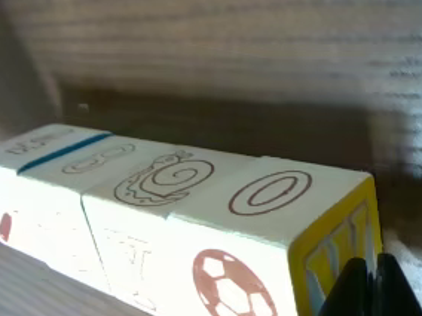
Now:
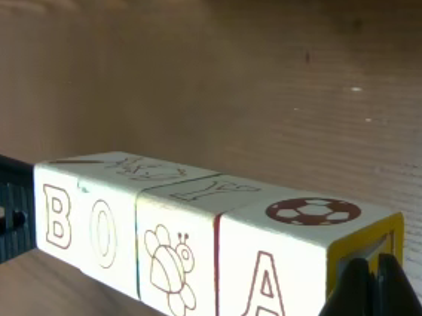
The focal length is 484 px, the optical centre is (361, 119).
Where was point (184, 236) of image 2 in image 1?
moved
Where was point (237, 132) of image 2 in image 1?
out of view
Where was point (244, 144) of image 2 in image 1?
hidden
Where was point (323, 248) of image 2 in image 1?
on the gripper
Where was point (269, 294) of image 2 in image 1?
moved
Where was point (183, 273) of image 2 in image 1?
moved
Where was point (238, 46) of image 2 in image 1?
out of view
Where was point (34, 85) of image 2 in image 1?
out of view
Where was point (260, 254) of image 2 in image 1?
moved
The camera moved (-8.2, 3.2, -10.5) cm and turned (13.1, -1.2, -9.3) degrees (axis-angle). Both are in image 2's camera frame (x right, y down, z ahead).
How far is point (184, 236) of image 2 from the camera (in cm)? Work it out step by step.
Same point in image 1: it moved, so can't triangulate
Depth by eye ≈ 11.4 cm
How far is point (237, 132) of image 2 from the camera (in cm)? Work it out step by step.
Same point in image 1: out of view, so can't triangulate
Depth by eye ≈ 30.8 cm
